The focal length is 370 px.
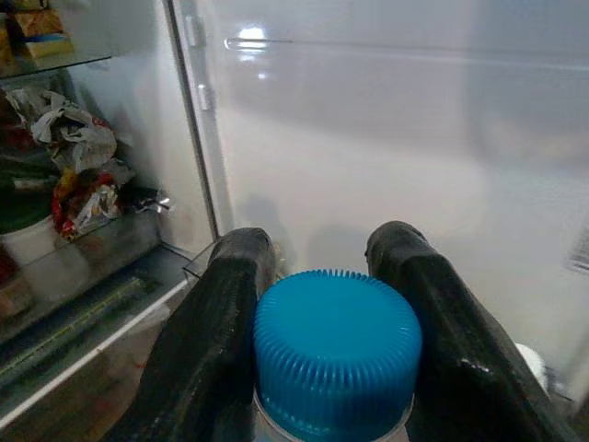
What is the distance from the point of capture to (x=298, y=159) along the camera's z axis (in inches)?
17.11

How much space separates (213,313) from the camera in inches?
2.42

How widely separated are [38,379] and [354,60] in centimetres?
60.0

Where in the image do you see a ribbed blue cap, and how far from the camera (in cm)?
[338,348], 6.0 cm

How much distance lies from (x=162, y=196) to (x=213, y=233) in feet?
0.401

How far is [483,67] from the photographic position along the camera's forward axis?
0.268 metres

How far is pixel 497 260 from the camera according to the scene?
1.095 ft

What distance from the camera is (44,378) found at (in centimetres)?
53.9

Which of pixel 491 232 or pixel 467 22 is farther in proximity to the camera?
pixel 491 232

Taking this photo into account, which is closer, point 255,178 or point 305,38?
point 305,38

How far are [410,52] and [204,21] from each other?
255 millimetres

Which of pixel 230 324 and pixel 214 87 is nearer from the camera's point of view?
pixel 230 324

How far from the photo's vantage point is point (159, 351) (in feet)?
0.188

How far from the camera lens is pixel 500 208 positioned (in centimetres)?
31.0

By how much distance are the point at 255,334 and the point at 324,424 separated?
0.018 meters

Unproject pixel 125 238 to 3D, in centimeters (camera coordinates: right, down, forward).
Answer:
(-31.4, 4.2, 69.8)

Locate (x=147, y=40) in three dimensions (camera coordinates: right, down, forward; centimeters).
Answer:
(-20.6, -24.7, 52.8)

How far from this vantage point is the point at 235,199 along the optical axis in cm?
55.4
